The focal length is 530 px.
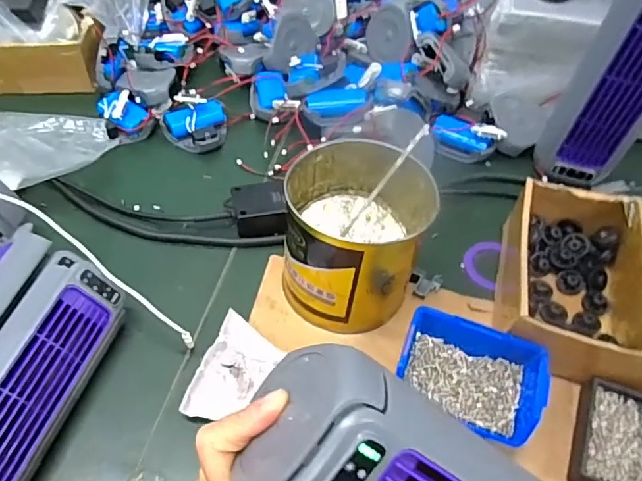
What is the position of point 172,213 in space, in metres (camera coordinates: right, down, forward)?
(-0.163, -0.028, 0.556)

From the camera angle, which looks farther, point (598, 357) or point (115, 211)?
point (115, 211)

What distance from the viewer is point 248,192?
1.783ft

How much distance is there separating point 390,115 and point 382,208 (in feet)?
0.443

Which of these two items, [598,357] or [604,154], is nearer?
[598,357]

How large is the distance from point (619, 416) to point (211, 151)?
0.478 meters

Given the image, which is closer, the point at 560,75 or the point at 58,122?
the point at 58,122

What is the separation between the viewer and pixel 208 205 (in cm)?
56.6

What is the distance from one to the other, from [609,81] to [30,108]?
0.666 meters

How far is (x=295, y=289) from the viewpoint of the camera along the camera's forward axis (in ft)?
1.559

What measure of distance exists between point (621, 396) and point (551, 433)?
0.210 ft

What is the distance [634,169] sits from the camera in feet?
2.166

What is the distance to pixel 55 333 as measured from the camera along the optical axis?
0.398m

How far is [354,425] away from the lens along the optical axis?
0.200m

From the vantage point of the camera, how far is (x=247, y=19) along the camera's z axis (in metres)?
0.733

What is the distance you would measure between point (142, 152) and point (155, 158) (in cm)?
1.9

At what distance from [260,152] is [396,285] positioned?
0.808ft

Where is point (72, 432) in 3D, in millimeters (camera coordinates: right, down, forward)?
(-206, 159, 401)

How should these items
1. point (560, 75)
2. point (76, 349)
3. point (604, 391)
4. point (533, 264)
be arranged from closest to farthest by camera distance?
point (76, 349), point (604, 391), point (533, 264), point (560, 75)

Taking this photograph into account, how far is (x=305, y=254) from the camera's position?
1.431ft

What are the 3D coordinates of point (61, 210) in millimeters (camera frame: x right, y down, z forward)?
(-279, -31, 537)

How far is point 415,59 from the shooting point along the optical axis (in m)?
0.685

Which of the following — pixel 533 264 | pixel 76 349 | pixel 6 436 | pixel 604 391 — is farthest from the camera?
pixel 533 264
